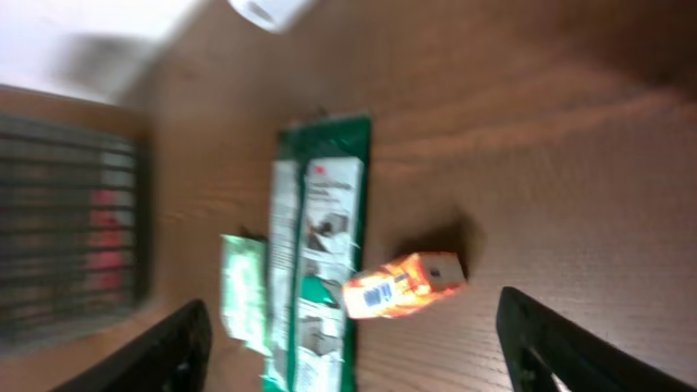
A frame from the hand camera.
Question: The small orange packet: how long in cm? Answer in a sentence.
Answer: It's about 8 cm long.

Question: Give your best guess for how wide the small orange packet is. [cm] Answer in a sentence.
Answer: It's about 3 cm across.

